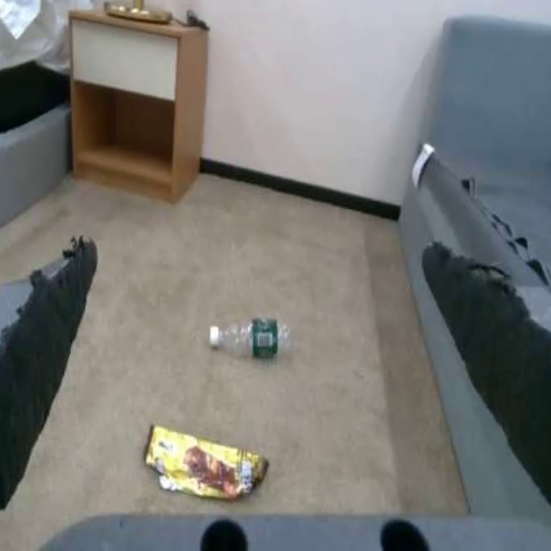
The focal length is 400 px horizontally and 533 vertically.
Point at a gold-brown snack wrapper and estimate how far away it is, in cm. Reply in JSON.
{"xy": [205, 470], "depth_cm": 65.1}
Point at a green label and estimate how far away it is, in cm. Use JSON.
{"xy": [265, 338], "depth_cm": 86.6}
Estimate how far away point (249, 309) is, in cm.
102.4
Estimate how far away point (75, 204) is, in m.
1.321
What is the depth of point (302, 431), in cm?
76.1
